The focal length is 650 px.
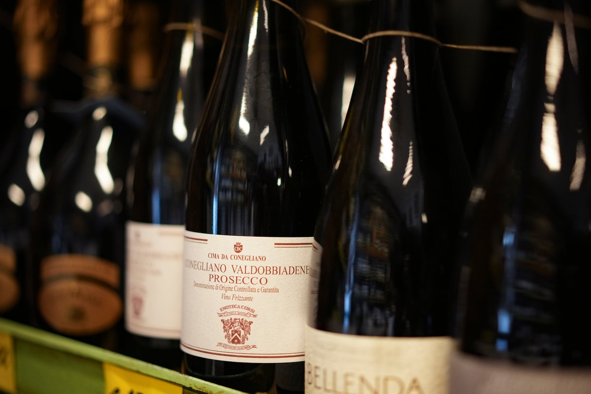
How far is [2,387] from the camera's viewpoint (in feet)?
2.23

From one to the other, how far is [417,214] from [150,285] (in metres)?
0.32

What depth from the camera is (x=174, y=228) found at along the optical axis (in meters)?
0.66

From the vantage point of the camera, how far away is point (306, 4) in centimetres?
90

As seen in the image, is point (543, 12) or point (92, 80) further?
point (92, 80)

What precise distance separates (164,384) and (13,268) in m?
0.48

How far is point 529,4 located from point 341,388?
276 mm

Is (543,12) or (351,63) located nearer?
(543,12)

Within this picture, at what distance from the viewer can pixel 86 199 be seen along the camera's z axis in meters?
0.83

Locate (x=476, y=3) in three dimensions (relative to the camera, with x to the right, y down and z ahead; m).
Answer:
(0.25, -0.26, 0.89)

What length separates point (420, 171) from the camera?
481 mm

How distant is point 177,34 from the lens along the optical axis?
0.77 m

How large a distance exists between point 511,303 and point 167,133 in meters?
0.49

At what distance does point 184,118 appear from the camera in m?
0.76

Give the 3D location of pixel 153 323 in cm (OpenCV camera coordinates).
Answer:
(-15, 13, 67)

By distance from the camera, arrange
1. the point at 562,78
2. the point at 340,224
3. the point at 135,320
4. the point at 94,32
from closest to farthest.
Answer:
the point at 562,78 < the point at 340,224 < the point at 135,320 < the point at 94,32

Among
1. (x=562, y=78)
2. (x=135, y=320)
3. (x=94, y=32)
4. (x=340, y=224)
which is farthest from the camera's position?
(x=94, y=32)

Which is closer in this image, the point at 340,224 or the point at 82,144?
the point at 340,224

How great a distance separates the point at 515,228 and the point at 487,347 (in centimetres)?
7

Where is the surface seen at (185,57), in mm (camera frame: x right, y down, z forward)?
(-130, -165, 771)

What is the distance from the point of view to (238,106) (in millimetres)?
584

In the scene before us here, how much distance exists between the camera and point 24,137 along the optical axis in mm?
1001

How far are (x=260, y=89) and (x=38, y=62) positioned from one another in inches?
20.0
